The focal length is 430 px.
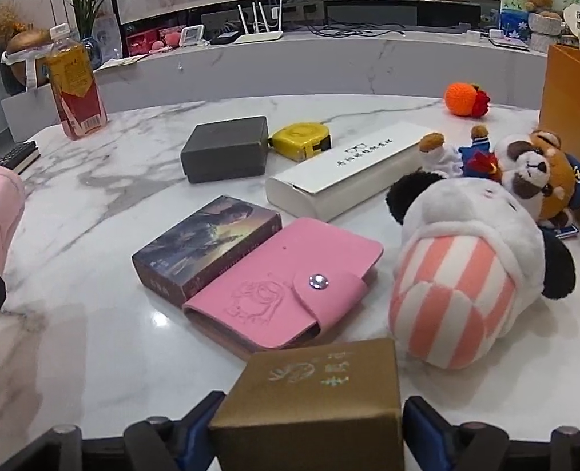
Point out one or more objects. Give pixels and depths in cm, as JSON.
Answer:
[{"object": "grey box", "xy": [226, 147], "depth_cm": 37.1}, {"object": "gold-brown box", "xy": [313, 424], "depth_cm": 9.8}, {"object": "yellow tape measure", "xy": [301, 142], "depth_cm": 39.3}, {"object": "long white box", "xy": [347, 167], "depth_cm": 31.8}, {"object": "pink wallet", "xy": [283, 288], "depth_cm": 22.9}, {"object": "dark book-like box", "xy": [205, 242], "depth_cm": 26.8}]

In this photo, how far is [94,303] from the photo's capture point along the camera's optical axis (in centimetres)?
27.0

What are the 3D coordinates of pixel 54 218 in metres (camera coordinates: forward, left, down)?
(0.387, 0.238, -0.025)

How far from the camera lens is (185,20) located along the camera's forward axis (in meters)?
1.92

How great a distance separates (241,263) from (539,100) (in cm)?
169.3

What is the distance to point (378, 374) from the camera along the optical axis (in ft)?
0.37

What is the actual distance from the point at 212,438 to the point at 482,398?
13.7 cm

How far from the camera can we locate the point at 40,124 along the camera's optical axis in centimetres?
212.8

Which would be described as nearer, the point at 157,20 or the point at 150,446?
the point at 150,446

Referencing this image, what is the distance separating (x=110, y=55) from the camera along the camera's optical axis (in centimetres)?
201.4

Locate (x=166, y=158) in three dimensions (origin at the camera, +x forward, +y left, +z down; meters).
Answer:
(0.458, 0.137, -0.088)

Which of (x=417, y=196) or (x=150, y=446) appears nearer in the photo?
(x=150, y=446)

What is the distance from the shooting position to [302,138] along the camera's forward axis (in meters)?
0.40

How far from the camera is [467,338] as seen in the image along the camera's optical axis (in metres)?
0.16

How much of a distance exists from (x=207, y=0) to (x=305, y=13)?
0.49m

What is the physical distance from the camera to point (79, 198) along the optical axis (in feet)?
1.35

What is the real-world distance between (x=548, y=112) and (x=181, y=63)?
1722 millimetres

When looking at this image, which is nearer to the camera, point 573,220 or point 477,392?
point 477,392
